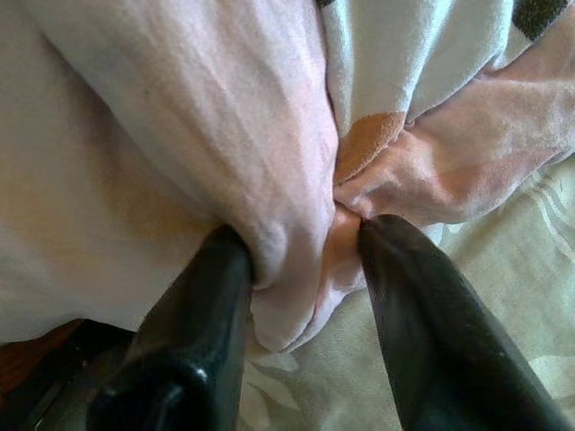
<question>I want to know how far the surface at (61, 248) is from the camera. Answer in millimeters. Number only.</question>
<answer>95</answer>
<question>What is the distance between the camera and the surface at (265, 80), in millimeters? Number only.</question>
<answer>67</answer>
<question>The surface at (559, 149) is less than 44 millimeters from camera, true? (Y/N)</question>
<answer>N</answer>
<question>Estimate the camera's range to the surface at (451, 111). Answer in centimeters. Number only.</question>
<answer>10</answer>
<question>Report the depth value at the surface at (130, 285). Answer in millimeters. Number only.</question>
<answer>107</answer>
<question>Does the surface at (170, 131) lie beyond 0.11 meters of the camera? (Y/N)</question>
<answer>N</answer>
